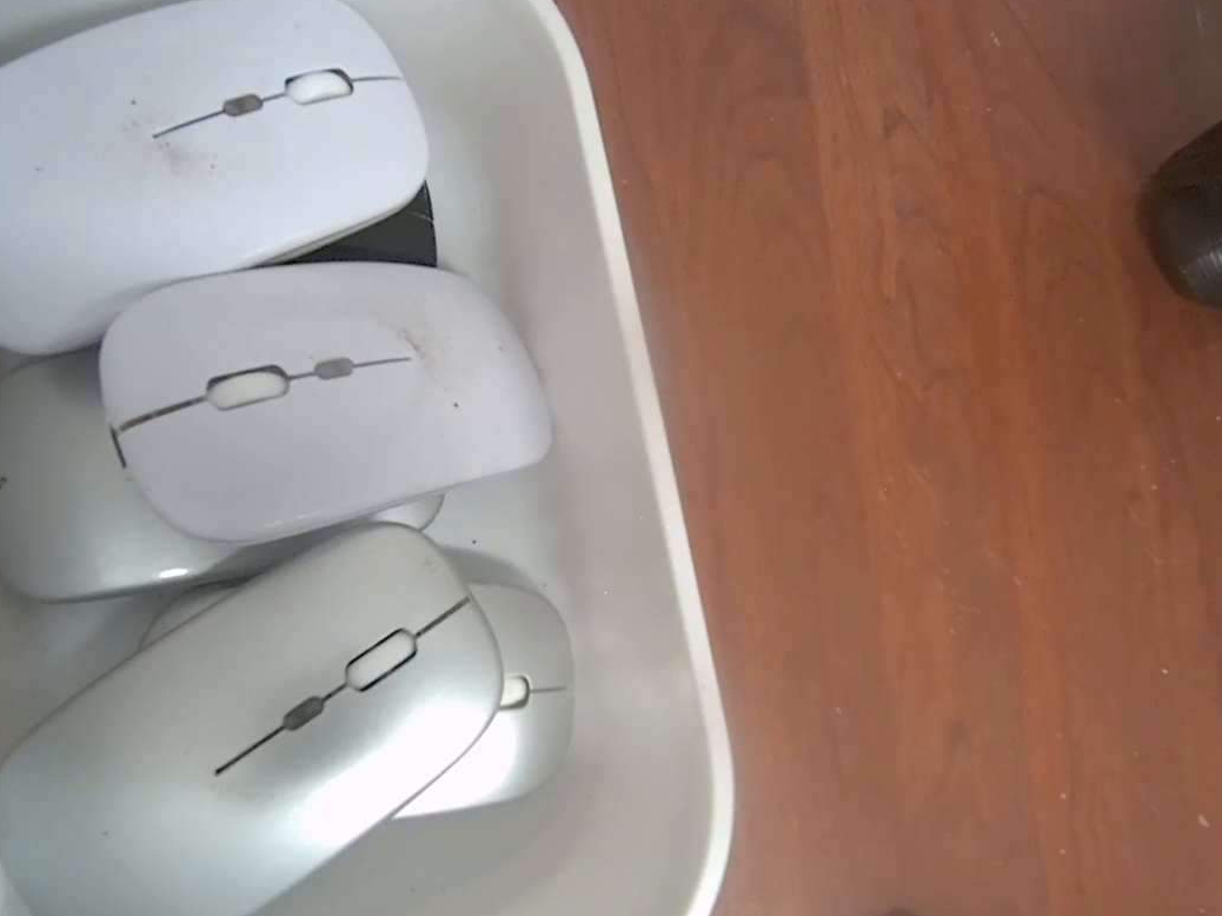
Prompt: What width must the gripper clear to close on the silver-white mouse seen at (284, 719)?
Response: 5.7 cm.

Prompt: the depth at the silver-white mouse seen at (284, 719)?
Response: 16.9 cm.

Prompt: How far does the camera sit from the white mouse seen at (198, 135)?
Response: 17.2 cm.

